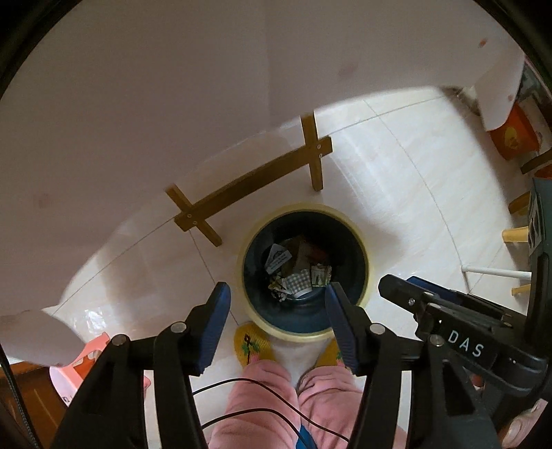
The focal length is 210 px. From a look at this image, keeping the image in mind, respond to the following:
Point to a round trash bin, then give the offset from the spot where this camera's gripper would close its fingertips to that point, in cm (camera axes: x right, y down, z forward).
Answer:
(363, 276), offset (15.6, 4.3, 22.3)

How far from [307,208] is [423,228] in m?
0.484

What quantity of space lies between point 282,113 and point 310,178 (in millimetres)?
526

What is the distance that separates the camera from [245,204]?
60.9cm

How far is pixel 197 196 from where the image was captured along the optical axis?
2.072 ft

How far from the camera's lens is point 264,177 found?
0.455 m

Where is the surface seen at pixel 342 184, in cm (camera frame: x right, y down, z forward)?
(19.8, -14.6, 60.5)

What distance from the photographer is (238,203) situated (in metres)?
0.610

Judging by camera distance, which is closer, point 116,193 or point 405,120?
point 116,193

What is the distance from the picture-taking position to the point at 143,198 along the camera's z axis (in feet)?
0.359

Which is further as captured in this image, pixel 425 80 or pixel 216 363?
pixel 216 363

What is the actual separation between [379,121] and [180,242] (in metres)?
0.794

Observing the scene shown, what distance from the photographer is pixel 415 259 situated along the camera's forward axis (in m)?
0.570

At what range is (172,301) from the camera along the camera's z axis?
0.581m

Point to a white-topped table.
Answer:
(138, 104)

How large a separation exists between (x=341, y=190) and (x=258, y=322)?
17.43 inches

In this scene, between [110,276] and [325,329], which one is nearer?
[325,329]

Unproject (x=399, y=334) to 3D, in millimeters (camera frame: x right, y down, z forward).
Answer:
(394, 324, 540)

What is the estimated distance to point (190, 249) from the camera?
59.9 cm
